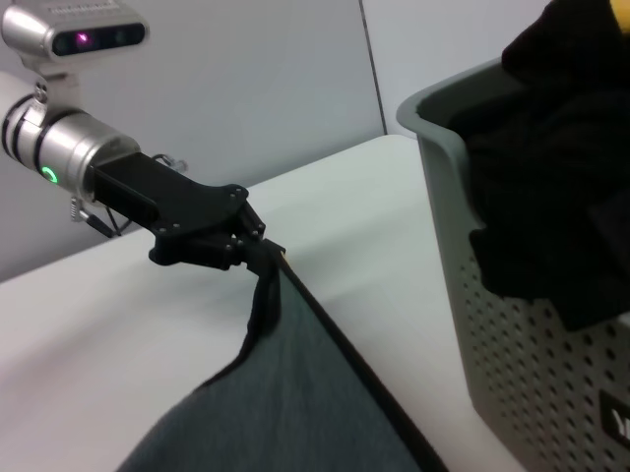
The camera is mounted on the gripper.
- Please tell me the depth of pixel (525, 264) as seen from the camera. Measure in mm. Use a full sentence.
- The distance from the camera to pixel (525, 264) is 208 mm.
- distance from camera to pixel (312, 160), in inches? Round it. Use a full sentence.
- Along the camera's viewing axis, pixel (312, 160) is 36 in out.
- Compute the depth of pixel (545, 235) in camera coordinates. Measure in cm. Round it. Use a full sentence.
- Pixel (545, 235) appears at a camera distance of 20 cm.
